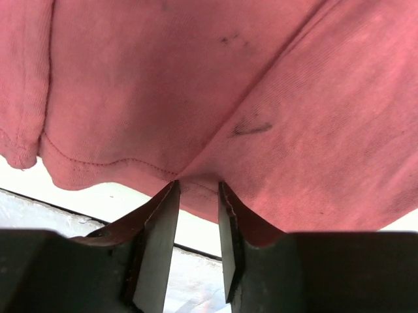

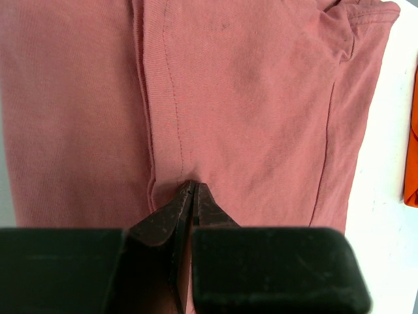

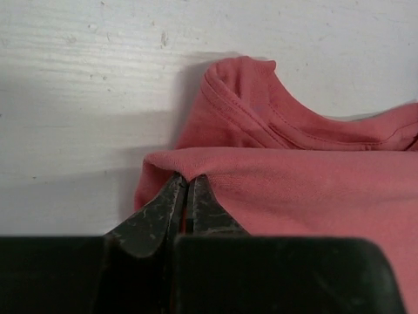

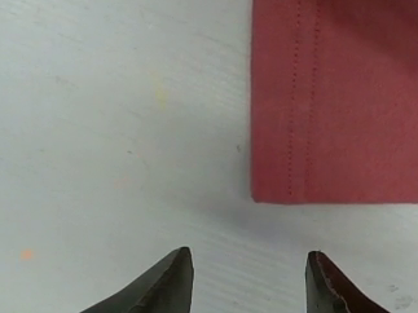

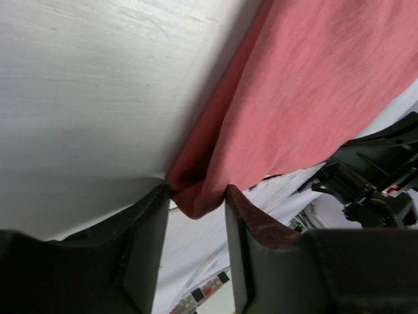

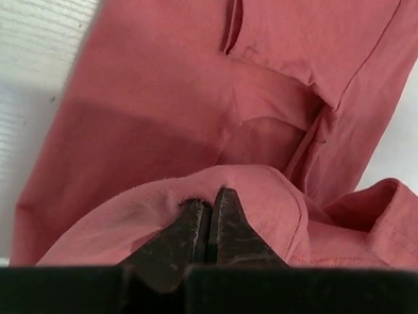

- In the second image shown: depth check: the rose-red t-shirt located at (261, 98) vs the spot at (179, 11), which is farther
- The rose-red t-shirt located at (261, 98)
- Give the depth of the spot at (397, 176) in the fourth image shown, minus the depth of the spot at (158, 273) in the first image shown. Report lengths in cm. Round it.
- 8 cm
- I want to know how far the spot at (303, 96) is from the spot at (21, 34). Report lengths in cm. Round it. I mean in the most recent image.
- About 19 cm
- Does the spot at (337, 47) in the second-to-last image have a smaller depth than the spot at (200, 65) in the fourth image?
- Yep
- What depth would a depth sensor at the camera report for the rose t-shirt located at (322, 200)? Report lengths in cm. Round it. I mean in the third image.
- About 23 cm
